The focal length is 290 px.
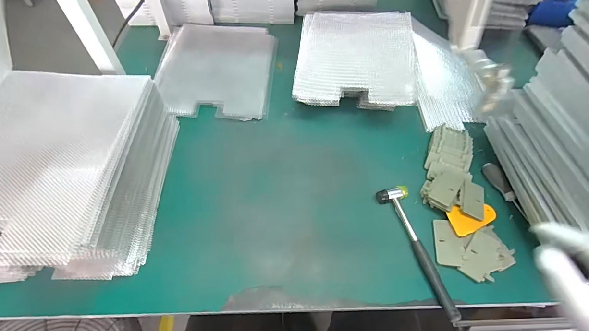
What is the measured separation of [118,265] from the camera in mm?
445

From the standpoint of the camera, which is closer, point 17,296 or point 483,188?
point 17,296

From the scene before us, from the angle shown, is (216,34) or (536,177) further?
(216,34)

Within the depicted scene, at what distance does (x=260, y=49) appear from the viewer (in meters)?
0.807

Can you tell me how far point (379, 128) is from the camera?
682 millimetres

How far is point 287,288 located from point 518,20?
103.0 cm

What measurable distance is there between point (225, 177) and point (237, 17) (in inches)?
22.38

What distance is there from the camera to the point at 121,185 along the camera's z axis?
0.445 metres

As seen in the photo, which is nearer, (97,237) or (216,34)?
(97,237)

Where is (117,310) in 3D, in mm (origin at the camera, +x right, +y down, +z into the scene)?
(-275, 226, 454)

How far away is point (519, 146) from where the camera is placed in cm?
52.4

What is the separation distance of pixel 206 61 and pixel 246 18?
22.6 centimetres

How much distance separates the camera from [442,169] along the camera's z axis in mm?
593

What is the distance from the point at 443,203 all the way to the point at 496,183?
151 mm

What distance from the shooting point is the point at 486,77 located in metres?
0.279

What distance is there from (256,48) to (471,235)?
69.6 centimetres

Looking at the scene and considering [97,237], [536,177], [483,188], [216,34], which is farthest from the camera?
[216,34]

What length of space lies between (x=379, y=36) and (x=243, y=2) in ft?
1.483

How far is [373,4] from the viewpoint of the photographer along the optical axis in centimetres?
89.3

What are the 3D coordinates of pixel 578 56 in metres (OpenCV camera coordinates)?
(0.426, -0.164, 0.419)

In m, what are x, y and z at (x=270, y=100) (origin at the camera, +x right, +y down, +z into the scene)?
(-0.059, -0.159, 0.704)

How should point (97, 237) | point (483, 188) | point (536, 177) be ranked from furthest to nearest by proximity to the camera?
point (483, 188) > point (536, 177) > point (97, 237)

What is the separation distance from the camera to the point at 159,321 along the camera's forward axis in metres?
1.074
